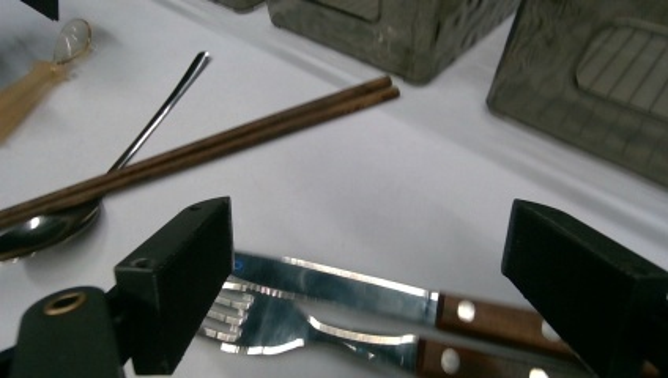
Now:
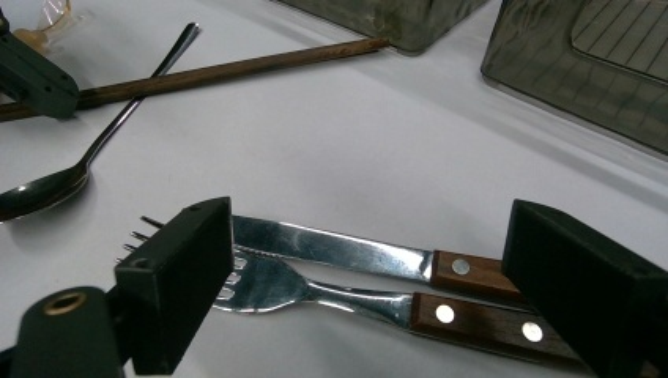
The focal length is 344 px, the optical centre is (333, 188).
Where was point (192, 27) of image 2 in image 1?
[202, 57]
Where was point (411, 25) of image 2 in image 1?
[417, 57]
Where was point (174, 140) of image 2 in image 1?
[183, 173]
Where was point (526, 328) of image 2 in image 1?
[533, 375]
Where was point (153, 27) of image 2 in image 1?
[165, 56]
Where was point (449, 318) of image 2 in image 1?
[455, 367]
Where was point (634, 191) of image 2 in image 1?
[643, 229]
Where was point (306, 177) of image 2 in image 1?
[312, 212]
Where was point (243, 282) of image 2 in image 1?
[249, 322]
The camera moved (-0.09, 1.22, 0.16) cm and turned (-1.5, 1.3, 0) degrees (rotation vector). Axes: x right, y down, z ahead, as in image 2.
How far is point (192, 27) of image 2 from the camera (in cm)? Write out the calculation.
Match in image 1: (202, 57)
Lens distortion: small
Without the rotation = (202, 57) rotated by (1.5, -1.3, 0) degrees = (192, 45)
Parallax in y = 45 - 27 = 18 px
Pixels from centre = 45 - 188 = -143 px
Depth = (focal length × move down - pixels from centre × move ahead) / parallax = (344 × 1.22 - (-143) × 0.16) / 18 = (419.68 - (-22.88)) / 18 = 442.56 / 18 = 24.6 cm
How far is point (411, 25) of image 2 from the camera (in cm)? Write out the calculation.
Match in image 1: (417, 57)
Lens distortion: small
Without the rotation = (417, 57) rotated by (1.5, -1.3, 0) degrees = (410, 47)
Parallax in y = 47 - 25 = 22 px
Pixels from centre = 47 - 188 = -141 px
Depth = (focal length × move down - pixels from centre × move ahead) / parallax = (344 × 1.22 - (-141) × 0.16) / 22 = (419.68 - (-22.56)) / 22 = 442.24 / 22 = 20.1 cm
